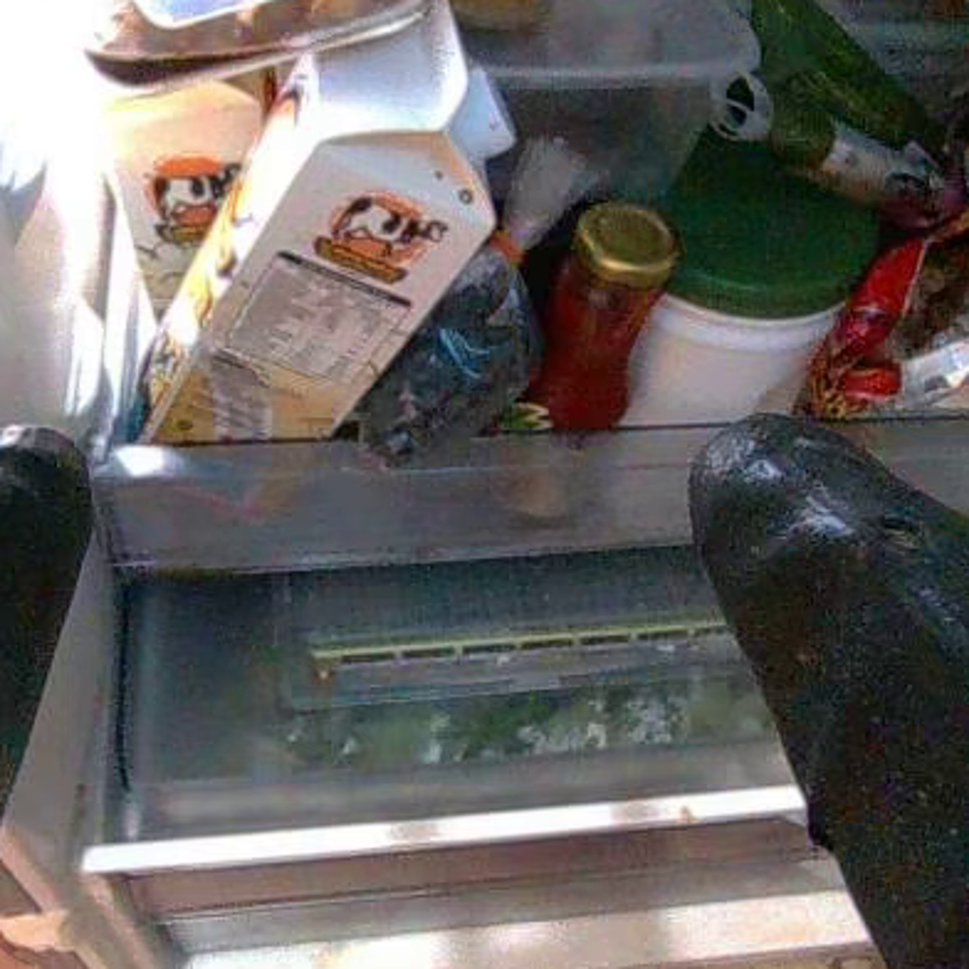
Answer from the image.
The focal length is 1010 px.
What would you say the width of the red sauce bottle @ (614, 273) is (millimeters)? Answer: About 36 mm
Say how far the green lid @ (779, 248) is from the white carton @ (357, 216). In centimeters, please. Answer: About 17.6 cm
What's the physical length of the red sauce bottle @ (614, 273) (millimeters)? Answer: About 95 mm
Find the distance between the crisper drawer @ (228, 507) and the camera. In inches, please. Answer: About 16.7 in
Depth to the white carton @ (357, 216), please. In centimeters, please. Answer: About 31.9 cm
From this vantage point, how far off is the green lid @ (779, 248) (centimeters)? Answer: About 38.5 cm
